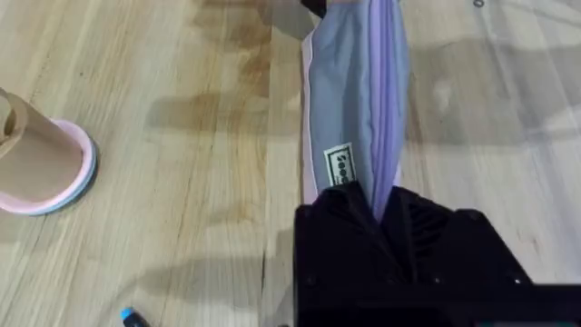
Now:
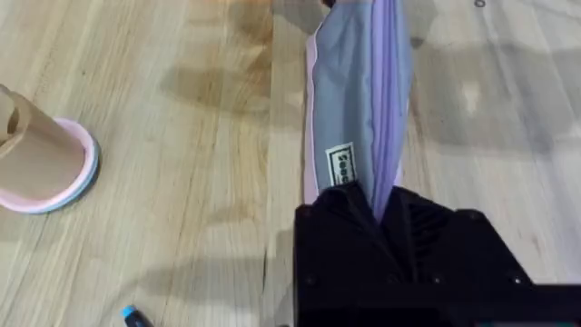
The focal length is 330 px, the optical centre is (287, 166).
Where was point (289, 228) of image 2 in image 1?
[288, 228]
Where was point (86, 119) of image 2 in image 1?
[84, 120]
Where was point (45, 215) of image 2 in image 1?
[43, 217]
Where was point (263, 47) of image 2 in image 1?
[261, 48]
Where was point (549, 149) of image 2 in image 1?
[548, 150]
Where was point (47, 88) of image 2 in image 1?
[45, 89]
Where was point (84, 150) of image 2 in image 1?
[82, 151]
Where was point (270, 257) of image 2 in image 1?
[269, 257]
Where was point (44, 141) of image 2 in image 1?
[41, 142]
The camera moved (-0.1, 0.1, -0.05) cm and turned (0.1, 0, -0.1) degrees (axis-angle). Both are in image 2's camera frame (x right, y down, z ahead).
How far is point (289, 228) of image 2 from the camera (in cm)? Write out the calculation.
In image 1: (288, 228)
Lens distortion: small
Without the rotation = (288, 228) rotated by (-0.1, 0, 0.1) degrees = (288, 229)
Parallax in x = 288 - 289 = -1 px, too small to triangulate
Estimated depth ≈ 25.8 cm
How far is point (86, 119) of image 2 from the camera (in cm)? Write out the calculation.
In image 1: (84, 120)
Lens distortion: small
Without the rotation = (84, 120) rotated by (-0.1, 0, 0.1) degrees = (84, 120)
Parallax in x = 84 - 86 = -2 px, too small to triangulate
Estimated depth ≈ 29.3 cm
